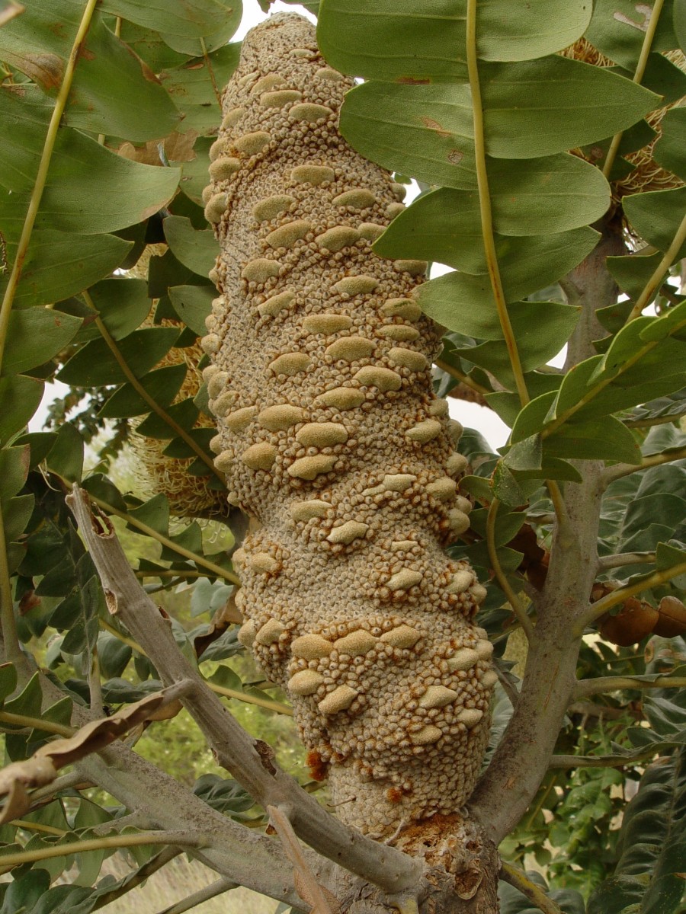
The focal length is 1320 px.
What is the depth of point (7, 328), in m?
0.465
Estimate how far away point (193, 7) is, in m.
0.456
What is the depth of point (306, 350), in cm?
45.5
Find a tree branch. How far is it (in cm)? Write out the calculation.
Pixel: (225, 727)
Opposite edges: (67, 496), (388, 891)
Span in the image = √((388 - 67)² + (891 - 496)²) = 509 px
Physical span ≈ 14.4 cm
Depth = focal length · physical span / span in the image = 1320 · 14.4 / 509 = 37.3 cm
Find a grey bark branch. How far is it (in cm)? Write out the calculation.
Pixel: (556, 595)
Opposite edges: (497, 842), (611, 234)
Span in the image = √((611 - 497)² + (842 - 234)²) = 619 px
Physical span ≈ 23.4 cm
Depth = focal length · physical span / span in the image = 1320 · 23.4 / 619 = 49.9 cm
